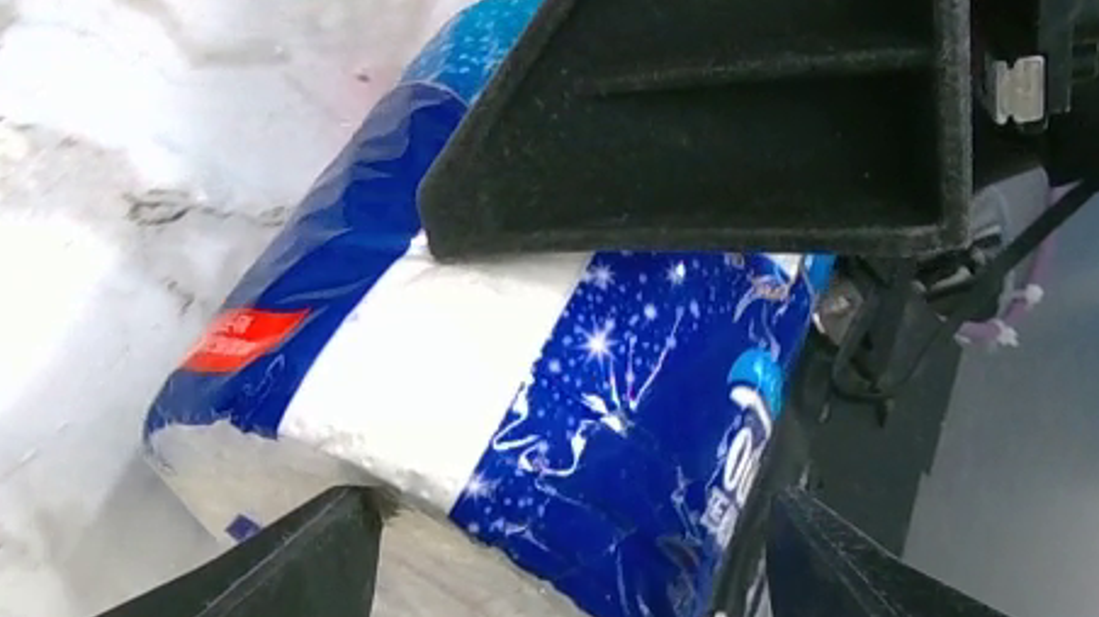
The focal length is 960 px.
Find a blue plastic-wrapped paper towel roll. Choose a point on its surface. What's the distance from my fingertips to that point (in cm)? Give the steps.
Where the fingertips would meet: pixel (561, 513), depth ~ 14.9 cm
Blue plastic-wrapped paper towel roll: pixel (560, 416), depth ~ 14.4 cm
Ahead = object depth - fingertip depth = 14.4 - 14.9 = -0.5 cm
Right of the fingertips ~ 0.0 cm
Down from the fingertips ~ -1.5 cm
Distance = sqrt(ahead**2 + right**2 + down**2) = sqrt((-0.5)**2 + 0.0**2 + (-1.5)**2) = 1.6 cm
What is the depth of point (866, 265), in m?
0.359
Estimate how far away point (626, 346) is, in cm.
15.3
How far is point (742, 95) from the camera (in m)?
0.128
